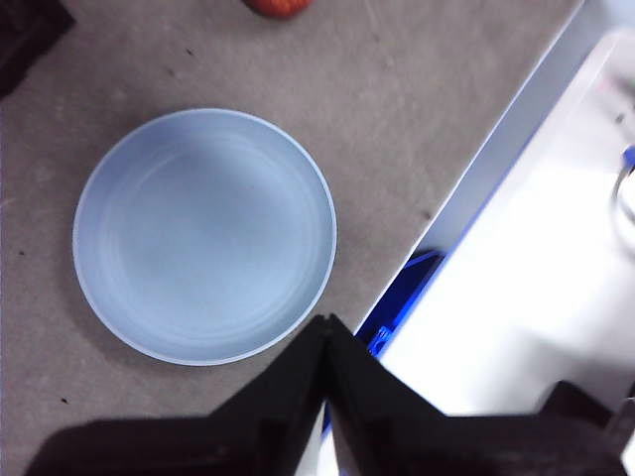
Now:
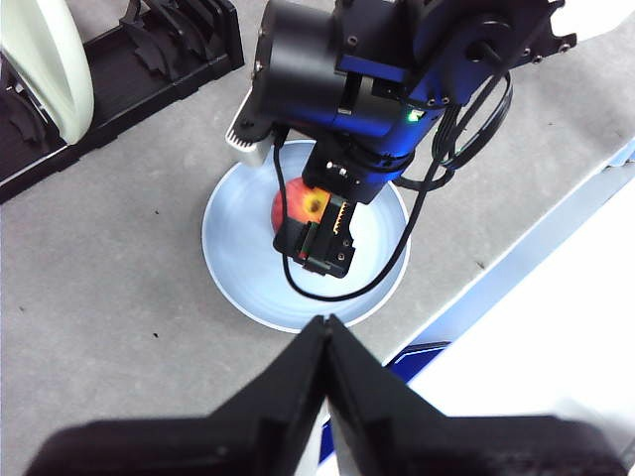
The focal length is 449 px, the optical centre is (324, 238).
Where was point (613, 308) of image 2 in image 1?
[587, 227]
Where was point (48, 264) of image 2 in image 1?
out of view
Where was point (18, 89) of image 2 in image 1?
out of view
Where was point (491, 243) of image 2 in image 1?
[434, 184]
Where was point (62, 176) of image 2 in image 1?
out of view
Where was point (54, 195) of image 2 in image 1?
out of view
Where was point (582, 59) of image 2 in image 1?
out of view
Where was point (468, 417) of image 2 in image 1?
on the gripper
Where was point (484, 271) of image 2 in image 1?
[431, 221]
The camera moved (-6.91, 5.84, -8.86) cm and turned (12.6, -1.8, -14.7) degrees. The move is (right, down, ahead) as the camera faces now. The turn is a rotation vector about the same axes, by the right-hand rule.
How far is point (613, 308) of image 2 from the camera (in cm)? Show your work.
Same point in image 1: (587, 227)
Lens distortion: small
Corrected for the turn = (587, 227) rotated by (-12.6, 1.8, 14.7) degrees = (597, 400)
Disparity in y = 400 - 308 = 92 px
Pixels from centre = 400 - 238 = 162 px
Depth = (focal length * move down - pixels from centre * move ahead) / disparity = (449 * 5.84 - 162 * (-8.86)) / 92 = (2622.16 - (-1435.32)) / 92 = 4057.48 / 92 = 44.1 cm
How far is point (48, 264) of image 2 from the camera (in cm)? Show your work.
Same point in image 1: out of view, so can't triangulate
Depth ~ 42.5 cm
